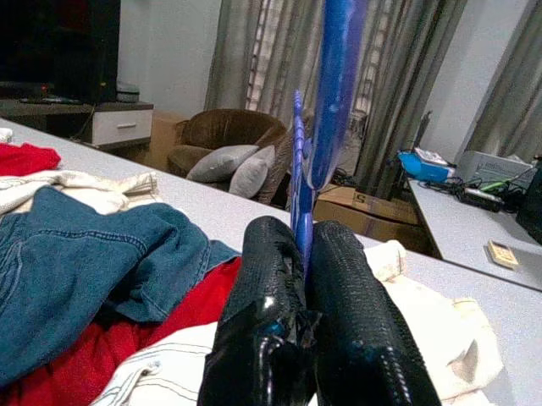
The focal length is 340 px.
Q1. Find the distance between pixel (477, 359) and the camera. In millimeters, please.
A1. 316 mm.

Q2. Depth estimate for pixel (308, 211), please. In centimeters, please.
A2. 8.9 cm.

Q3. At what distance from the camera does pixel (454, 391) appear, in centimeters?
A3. 29.7 cm.

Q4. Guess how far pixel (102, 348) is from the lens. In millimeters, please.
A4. 273 mm.

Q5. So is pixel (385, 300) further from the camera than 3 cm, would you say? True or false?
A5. True.

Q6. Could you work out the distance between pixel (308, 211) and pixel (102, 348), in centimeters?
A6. 26.2 cm.

